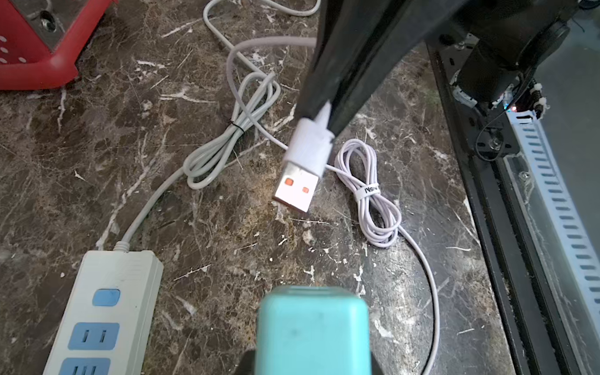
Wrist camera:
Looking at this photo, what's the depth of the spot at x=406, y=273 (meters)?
0.293 meters
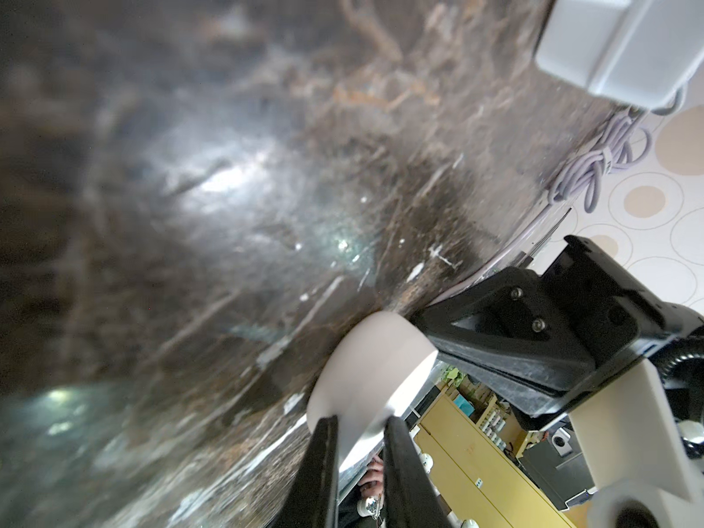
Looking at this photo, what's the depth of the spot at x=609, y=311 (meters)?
0.135 meters
